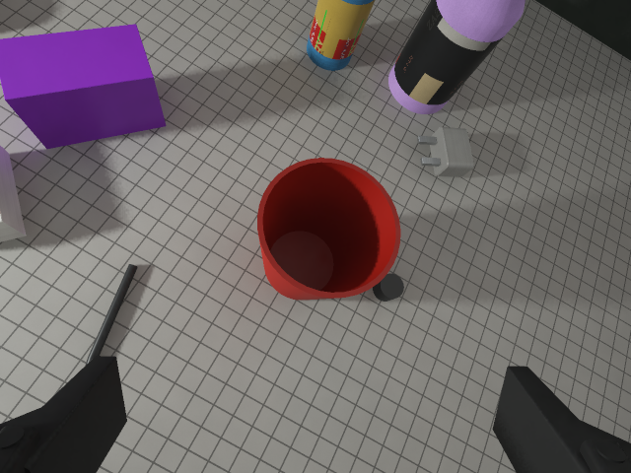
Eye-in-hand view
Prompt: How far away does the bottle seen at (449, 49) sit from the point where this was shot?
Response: Around 301mm

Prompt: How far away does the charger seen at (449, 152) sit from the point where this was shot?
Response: Around 338mm

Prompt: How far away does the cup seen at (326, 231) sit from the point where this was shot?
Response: Around 294mm

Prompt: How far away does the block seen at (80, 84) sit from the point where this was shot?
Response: Around 244mm

